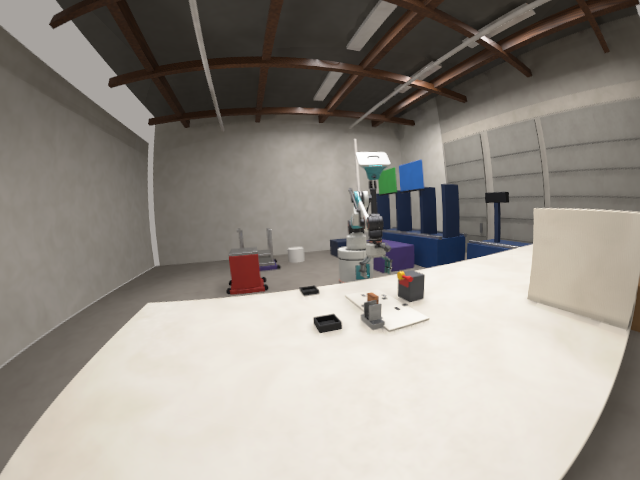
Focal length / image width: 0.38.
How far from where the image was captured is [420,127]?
730.6 cm

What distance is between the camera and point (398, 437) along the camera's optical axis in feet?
1.340

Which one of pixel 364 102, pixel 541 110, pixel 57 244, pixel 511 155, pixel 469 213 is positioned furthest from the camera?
pixel 364 102

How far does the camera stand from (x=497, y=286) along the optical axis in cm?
125.1

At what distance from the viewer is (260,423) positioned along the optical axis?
1.573ft

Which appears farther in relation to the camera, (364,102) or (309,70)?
(364,102)

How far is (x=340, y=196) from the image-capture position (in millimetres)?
8154

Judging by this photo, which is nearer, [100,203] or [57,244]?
[57,244]

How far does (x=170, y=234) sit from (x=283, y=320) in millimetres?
7217

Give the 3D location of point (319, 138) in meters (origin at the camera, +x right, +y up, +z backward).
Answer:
(-0.017, 3.395, -7.762)

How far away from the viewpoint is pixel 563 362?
448 millimetres

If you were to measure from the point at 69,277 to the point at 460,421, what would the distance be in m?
5.003

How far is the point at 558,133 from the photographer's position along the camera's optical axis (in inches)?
115.02

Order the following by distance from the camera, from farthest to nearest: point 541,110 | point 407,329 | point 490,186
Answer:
point 490,186, point 541,110, point 407,329

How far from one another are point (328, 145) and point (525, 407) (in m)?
8.332

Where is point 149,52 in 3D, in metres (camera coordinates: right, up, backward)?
(-3.050, 3.354, -2.726)

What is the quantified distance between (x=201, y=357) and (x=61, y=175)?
4412 mm

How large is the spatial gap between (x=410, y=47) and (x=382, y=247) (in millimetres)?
5329

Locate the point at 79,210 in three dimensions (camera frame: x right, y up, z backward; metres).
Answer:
(-4.400, 0.540, -2.946)

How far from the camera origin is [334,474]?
1.075 ft

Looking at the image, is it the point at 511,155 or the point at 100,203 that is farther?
the point at 511,155

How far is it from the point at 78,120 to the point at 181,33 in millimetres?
2496

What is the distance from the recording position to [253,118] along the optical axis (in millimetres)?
7095
